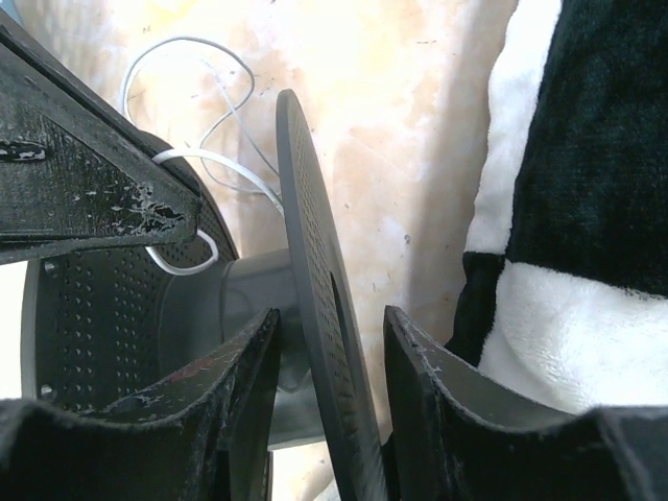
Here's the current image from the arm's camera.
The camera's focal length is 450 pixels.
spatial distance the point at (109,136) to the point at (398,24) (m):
0.255
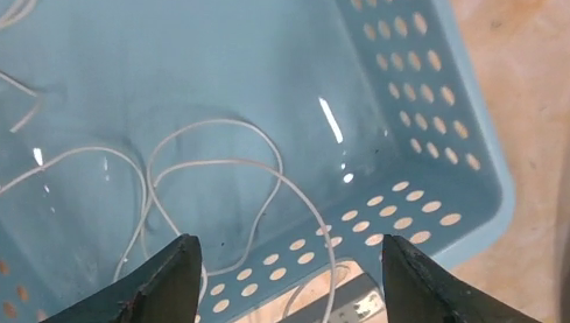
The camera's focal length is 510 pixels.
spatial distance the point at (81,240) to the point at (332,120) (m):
0.138
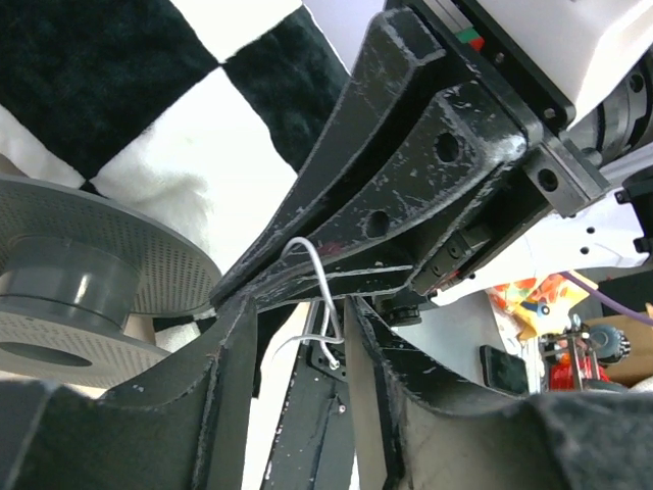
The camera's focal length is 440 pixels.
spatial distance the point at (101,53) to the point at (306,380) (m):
0.391
